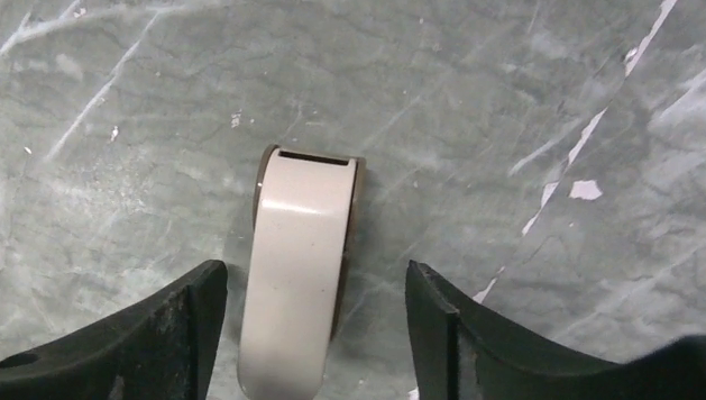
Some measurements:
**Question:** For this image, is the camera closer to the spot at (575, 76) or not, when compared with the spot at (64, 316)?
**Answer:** yes

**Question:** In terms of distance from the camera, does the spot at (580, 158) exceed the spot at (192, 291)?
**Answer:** yes

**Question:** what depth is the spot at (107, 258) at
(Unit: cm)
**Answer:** 15.6 cm

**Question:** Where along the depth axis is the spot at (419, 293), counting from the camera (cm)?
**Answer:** 13.3 cm

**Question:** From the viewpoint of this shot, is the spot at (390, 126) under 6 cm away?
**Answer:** no

